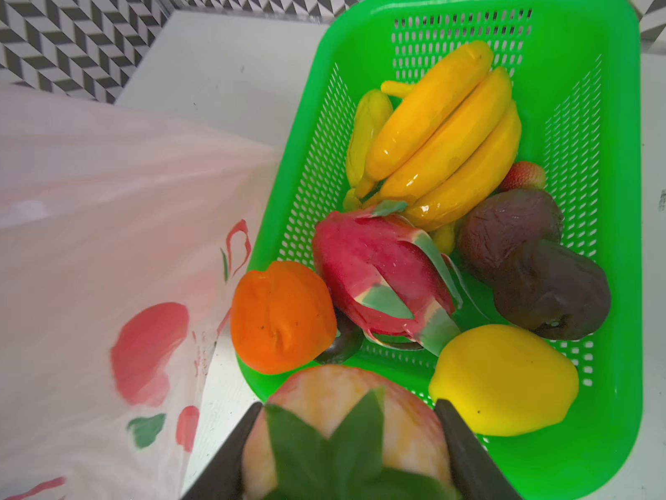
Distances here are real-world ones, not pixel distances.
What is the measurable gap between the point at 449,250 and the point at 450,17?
209 mm

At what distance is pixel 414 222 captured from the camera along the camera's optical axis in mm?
241

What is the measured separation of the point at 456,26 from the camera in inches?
10.82

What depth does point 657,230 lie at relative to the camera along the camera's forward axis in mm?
245

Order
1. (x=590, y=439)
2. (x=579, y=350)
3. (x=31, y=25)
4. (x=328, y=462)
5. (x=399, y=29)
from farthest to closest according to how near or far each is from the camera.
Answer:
(x=31, y=25) > (x=399, y=29) > (x=579, y=350) > (x=590, y=439) > (x=328, y=462)

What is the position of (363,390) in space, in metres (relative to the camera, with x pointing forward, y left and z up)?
(0.071, -0.008, -0.034)

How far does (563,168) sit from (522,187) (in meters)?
0.032

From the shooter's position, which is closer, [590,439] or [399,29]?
[590,439]

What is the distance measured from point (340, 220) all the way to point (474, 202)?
0.111m

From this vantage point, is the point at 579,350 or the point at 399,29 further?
the point at 399,29

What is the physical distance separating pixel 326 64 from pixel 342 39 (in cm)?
3.3

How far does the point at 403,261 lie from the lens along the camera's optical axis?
20.4 cm

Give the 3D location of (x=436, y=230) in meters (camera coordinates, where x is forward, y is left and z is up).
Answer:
(0.250, -0.093, 0.016)

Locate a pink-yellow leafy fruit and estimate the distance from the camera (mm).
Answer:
(317, 390), 72 mm

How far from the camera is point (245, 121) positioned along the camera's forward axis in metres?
0.438

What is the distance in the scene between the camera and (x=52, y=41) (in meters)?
0.486

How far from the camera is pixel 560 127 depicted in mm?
253

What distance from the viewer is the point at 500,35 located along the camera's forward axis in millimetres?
267
